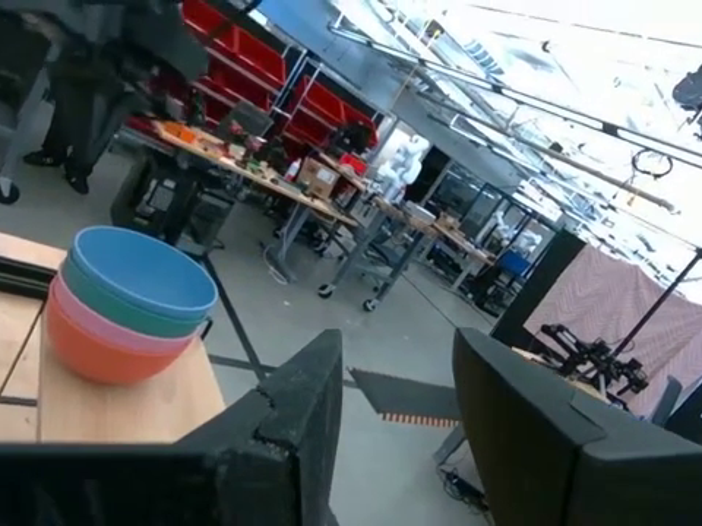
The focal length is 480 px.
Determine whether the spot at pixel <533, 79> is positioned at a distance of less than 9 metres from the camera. Yes.
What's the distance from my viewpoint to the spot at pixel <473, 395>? The photo places the spot at pixel <473, 395> at a depth of 0.09 metres.
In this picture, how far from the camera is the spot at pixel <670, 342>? The spot at pixel <670, 342> has a depth from the camera of 3.57 metres.
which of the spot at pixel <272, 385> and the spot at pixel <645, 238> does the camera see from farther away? Given the spot at pixel <272, 385> and the spot at pixel <645, 238>, the farther one from the lens is the spot at pixel <645, 238>.
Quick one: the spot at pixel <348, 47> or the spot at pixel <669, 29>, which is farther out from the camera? Checking the spot at pixel <669, 29> against the spot at pixel <348, 47>, the farther from the camera turns out to be the spot at pixel <348, 47>.
